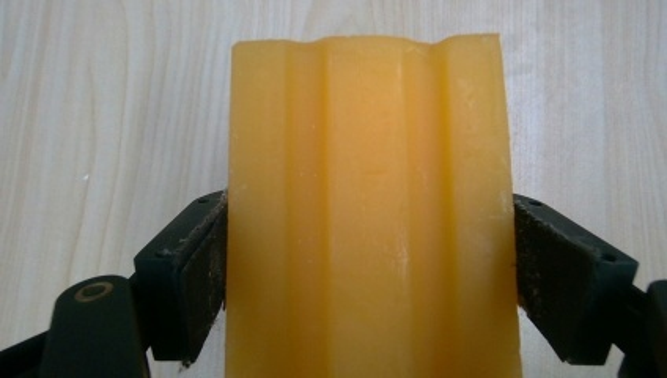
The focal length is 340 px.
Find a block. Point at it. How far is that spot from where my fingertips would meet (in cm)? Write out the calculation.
Where the fingertips would meet: pixel (362, 211), depth ~ 11.4 cm
Block: pixel (370, 213), depth ~ 7.2 cm
Forward = object depth - fingertip depth = 7.2 - 11.4 = -4.2 cm
Right of the fingertips ~ -0.2 cm
Down from the fingertips ~ -0.2 cm
Total distance = sqrt(forward**2 + right**2 + down**2) = sqrt((-4.2)**2 + (-0.2)**2 + (-0.2)**2) = 4.2 cm
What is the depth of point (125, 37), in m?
0.186
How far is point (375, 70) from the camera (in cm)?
8.8
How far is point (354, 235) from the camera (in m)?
0.071
